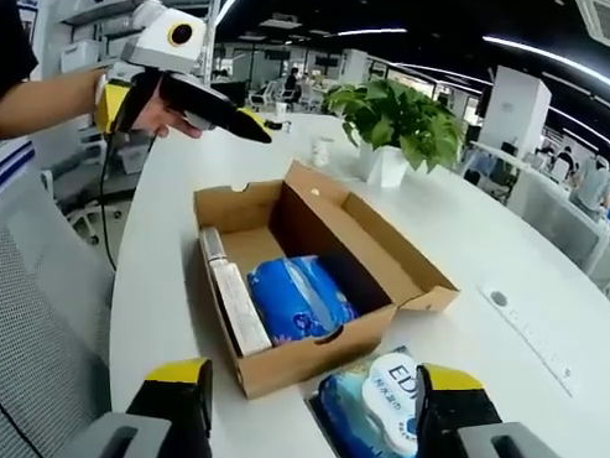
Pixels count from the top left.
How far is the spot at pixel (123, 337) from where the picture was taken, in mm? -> 241 millimeters.
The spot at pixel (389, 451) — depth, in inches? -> 5 inches.
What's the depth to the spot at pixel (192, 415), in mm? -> 61 millimeters.
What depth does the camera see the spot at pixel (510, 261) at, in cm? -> 48 centimeters.
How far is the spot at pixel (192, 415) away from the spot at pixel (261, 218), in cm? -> 40 centimeters.
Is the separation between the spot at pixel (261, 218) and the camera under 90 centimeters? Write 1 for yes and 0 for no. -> 1
